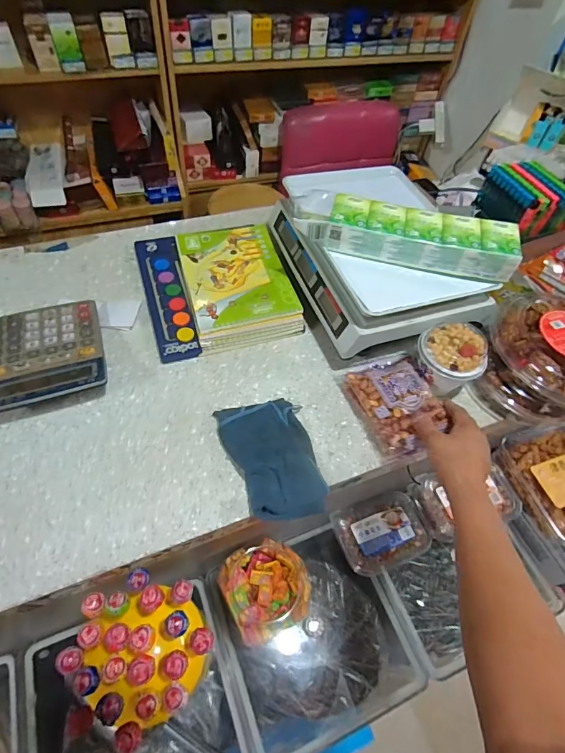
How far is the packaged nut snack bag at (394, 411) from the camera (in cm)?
56.8
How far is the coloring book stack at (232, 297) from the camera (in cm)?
68.3
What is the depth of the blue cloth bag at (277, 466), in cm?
51.8
